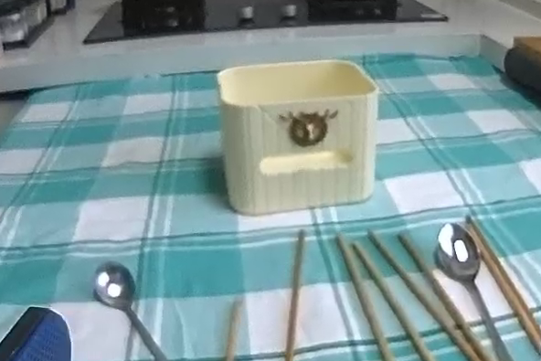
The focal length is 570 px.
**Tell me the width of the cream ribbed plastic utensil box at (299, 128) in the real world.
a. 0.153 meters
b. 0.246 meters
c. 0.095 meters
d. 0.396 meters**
a

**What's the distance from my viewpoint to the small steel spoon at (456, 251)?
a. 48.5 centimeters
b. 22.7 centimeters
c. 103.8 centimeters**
a

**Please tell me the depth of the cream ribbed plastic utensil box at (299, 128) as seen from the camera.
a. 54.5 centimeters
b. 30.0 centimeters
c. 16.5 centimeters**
a

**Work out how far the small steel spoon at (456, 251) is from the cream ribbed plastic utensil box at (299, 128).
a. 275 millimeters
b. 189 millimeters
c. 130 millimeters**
b

